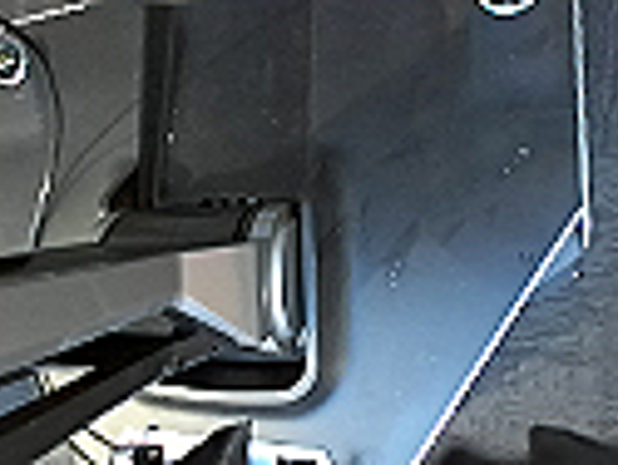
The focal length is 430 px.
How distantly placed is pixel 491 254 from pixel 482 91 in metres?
0.14

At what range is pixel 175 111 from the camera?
49.3 centimetres

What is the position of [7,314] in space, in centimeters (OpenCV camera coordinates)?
(-10.6, 2.9, 15.3)

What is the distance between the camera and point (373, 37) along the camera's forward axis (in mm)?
403

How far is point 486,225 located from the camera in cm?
36.6

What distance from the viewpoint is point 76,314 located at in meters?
0.18

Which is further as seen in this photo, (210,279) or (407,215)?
(407,215)

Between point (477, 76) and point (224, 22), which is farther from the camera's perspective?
point (224, 22)

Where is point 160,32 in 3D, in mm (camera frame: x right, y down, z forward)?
(-167, -227, 493)

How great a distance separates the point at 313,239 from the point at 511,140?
189 mm

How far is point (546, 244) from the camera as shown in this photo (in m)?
0.35

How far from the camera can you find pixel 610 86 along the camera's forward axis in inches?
23.10

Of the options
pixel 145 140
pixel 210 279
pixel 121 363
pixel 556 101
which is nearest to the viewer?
pixel 121 363

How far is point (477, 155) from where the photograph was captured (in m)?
0.37

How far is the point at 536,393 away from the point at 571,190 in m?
0.43

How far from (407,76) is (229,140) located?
7.69 inches

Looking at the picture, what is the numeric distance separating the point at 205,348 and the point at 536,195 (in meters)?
0.29

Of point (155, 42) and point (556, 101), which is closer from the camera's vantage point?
point (556, 101)

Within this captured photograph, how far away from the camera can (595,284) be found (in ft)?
2.02

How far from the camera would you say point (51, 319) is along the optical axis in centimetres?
17.0

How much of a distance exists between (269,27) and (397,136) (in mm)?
204

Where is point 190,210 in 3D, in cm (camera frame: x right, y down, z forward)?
(-10.4, -1.9, 38.2)

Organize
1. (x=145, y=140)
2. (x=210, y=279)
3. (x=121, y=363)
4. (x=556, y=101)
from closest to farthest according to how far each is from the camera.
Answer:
(x=121, y=363) < (x=210, y=279) < (x=556, y=101) < (x=145, y=140)
